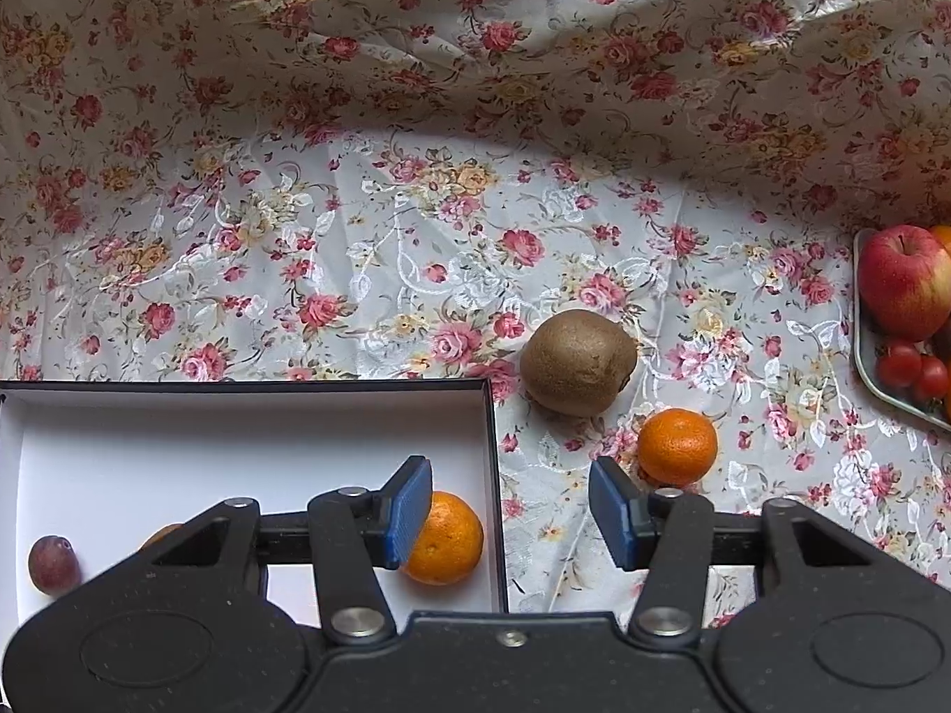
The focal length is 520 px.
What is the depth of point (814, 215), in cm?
33.5
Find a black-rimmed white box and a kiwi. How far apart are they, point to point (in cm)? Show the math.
Black-rimmed white box: at (99, 466), depth ~ 22.3 cm
Kiwi: at (580, 359), depth ~ 23.4 cm
Difference in the image plane ~ 27.6 cm
Depth difference = 23.4 - 22.3 = 1.1 cm
Straight-line distance = sqrt(difference in the image plane**2 + depth difference**2) = sqrt(27.6**2 + 1.1**2) = 27.6 cm
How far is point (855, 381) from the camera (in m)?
0.288
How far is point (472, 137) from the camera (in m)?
0.335
